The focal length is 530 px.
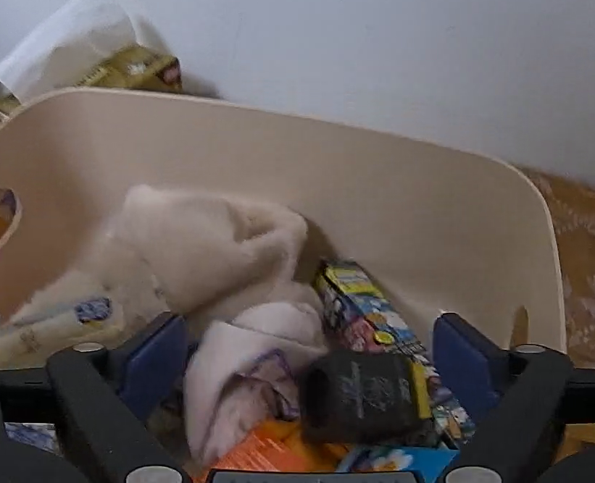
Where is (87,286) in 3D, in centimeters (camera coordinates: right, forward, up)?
(-10.5, 25.5, -2.4)

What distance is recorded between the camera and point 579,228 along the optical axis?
1.184 feet

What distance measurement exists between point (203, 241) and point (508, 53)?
0.262 meters

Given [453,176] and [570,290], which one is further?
[570,290]

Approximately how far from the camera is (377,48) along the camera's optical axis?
0.379 metres

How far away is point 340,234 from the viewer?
30.4 cm

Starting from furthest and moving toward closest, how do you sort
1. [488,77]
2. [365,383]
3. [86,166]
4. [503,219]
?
[488,77]
[86,166]
[503,219]
[365,383]

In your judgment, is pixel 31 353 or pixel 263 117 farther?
pixel 263 117

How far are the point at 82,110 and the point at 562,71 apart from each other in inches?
12.96

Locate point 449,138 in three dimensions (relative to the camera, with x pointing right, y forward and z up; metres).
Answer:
(0.123, 0.418, 0.082)

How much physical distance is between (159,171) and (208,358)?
0.417 ft

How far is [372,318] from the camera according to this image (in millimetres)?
264

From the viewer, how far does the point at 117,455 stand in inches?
2.53

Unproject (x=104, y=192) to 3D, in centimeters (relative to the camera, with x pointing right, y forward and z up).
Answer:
(-11.7, 31.0, 2.8)

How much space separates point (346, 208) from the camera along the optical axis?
0.290m

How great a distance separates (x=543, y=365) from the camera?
3.44 inches

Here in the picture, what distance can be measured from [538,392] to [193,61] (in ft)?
1.336

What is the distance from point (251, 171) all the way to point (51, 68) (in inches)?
7.61

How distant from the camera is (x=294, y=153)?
0.275 meters

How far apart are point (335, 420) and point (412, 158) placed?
133 millimetres

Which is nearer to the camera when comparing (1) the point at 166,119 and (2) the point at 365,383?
(2) the point at 365,383

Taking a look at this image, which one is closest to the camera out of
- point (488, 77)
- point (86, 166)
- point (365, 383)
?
point (365, 383)

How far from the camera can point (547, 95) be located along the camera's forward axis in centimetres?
36.7
